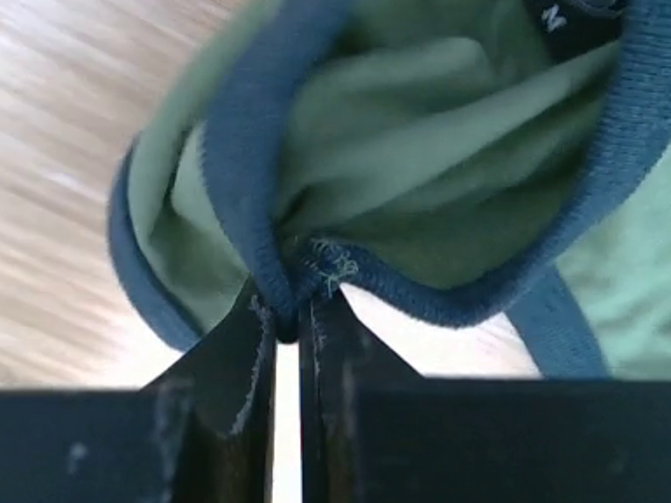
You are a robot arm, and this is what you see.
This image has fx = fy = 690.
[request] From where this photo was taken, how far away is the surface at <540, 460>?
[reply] 33 millimetres.
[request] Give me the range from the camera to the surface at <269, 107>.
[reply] 137 millimetres.
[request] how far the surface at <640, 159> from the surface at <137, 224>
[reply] 108 millimetres.
